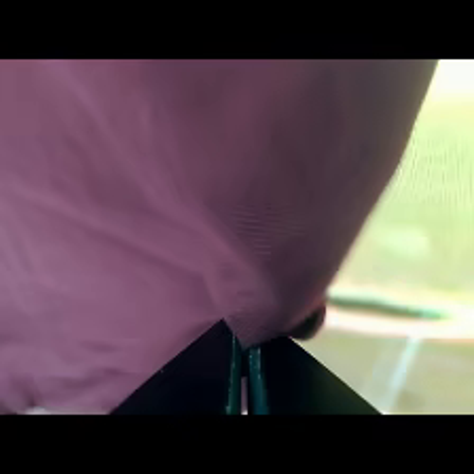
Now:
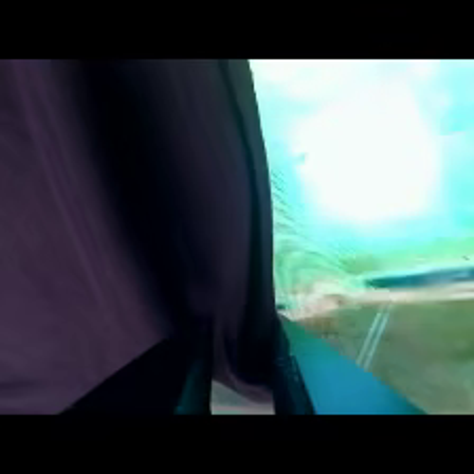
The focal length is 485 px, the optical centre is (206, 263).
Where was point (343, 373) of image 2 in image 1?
on the gripper
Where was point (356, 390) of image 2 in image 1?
on the gripper
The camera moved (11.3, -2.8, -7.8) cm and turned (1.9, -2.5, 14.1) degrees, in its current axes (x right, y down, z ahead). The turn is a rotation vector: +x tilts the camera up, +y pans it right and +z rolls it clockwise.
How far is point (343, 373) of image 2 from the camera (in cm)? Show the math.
In image 1: it moves with the camera, so can't triangulate
Depth ≈ 12.3 cm
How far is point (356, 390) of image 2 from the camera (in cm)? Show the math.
In image 1: it moves with the camera, so can't triangulate
Depth ≈ 11.3 cm
